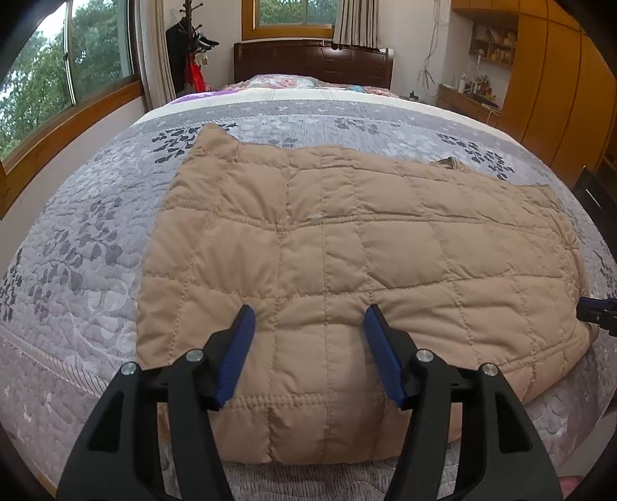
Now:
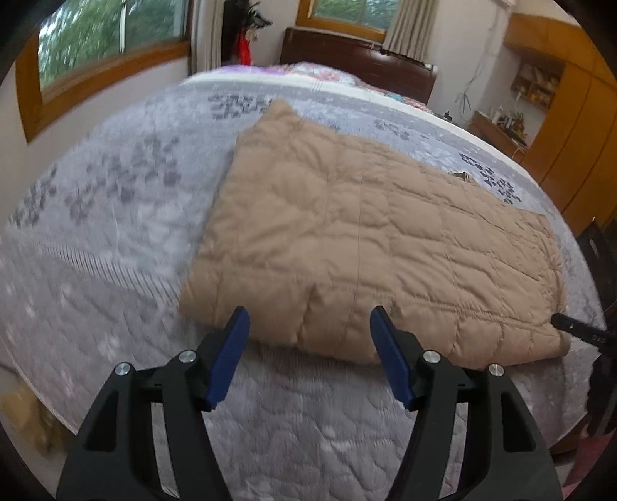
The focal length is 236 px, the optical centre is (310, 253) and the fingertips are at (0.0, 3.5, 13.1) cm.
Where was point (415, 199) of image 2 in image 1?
[400, 222]
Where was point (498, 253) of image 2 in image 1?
[517, 266]
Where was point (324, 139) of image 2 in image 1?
[268, 166]
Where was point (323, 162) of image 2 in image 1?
[268, 205]
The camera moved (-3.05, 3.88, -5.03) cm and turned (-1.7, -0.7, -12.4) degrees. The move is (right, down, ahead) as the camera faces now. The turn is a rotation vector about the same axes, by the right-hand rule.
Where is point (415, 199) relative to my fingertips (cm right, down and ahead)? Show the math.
Match in image 1: (400, 222)
Lens distortion: too large to triangulate
Depth by eye: about 22.6 cm
Right of the camera: about 11.0 cm
Down from the camera: about -5.8 cm
From the fingertips = (right, down, depth) - fingertips = (11.0, -5.8, 22.6) - (0.0, 3.5, 13.1) = (11.0, -9.3, 9.5) cm
Between the fingers? no
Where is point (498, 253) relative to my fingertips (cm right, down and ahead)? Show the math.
Match in image 1: (517, 266)
Lens distortion: too large to triangulate
Depth by eye: about 20.4 cm
Right of the camera: about 21.3 cm
Down from the camera: about 0.0 cm
From the fingertips = (right, down, depth) - fingertips = (21.3, 0.0, 20.4) - (0.0, 3.5, 13.1) = (21.3, -3.5, 7.3) cm
Between the fingers? no
